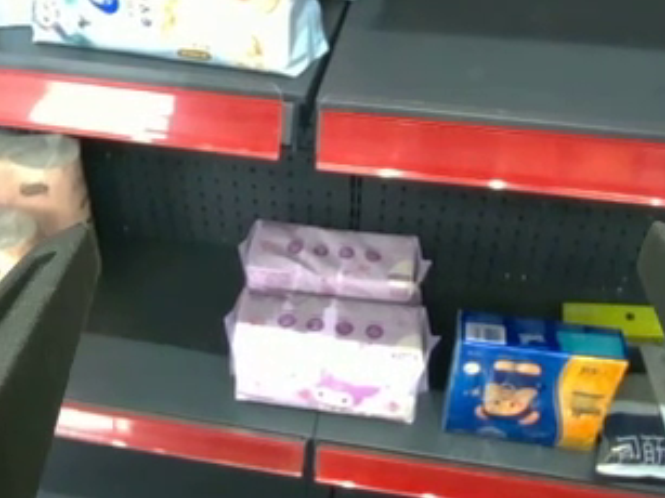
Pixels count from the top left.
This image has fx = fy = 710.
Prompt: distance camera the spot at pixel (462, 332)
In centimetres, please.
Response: 68.9cm.

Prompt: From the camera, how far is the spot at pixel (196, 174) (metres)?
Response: 0.898m.

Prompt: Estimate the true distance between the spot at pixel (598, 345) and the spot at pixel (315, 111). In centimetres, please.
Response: 37.8cm.

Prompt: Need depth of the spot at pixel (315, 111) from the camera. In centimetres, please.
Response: 49.6cm.

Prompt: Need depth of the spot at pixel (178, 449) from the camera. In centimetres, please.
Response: 74.5cm.

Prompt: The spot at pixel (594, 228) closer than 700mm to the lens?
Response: No.

